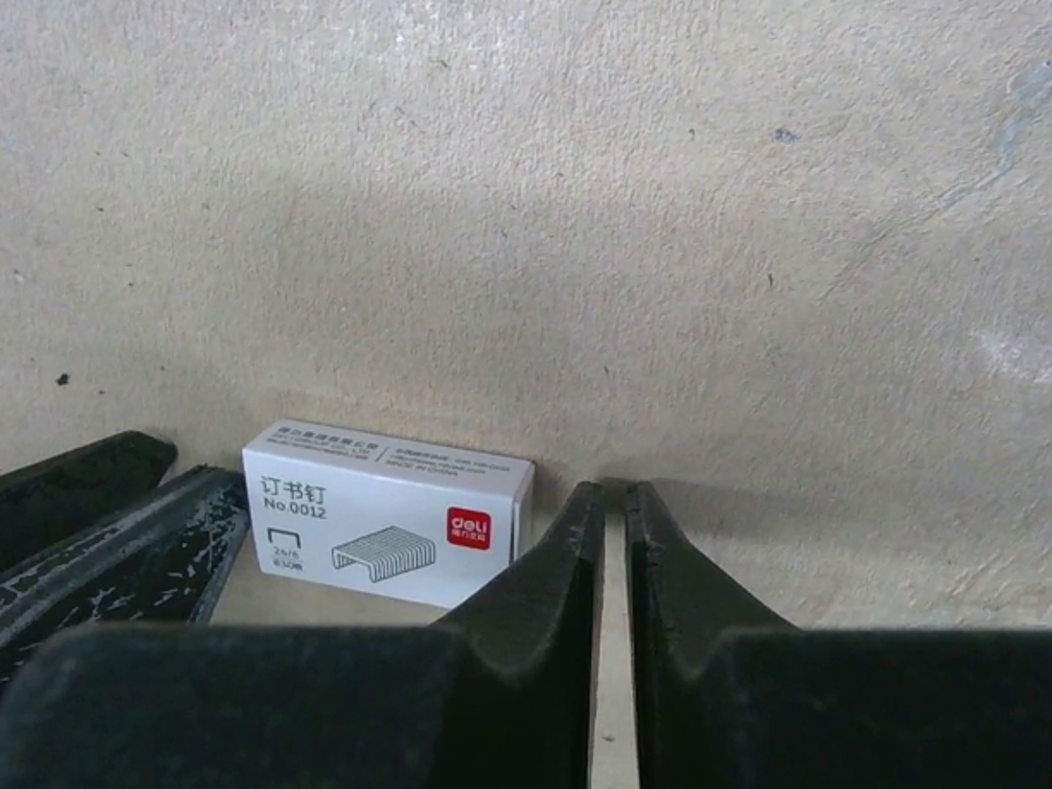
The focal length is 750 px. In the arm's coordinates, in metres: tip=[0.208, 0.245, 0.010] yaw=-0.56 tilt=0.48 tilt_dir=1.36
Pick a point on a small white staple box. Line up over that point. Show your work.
Small white staple box: at (392, 516)
Spot straight below the gripper: (616, 491)
Error right in the picture ≈ -0.040 m
Error up in the picture ≈ 0.001 m
Picture right, in the arm's axes = (cos(yaw), sin(yaw)) = (cos(-0.56), sin(-0.56)) = (0.847, -0.531)
Picture up, in the arm's axes = (-sin(yaw), cos(yaw)) = (0.531, 0.847)
Move = error right × picture right + error up × picture up = -0.040 × (0.847, -0.531) + 0.001 × (0.531, 0.847) = (-0.033, 0.022) m
New position = tip + move = (0.208, 0.245) + (-0.033, 0.022) = (0.175, 0.267) m
Distance to move = √((-0.033)² + 0.022²) = 0.040 m
Lined up before moving (within 0.02 m)? 0.040 ≥ 0.02, so no
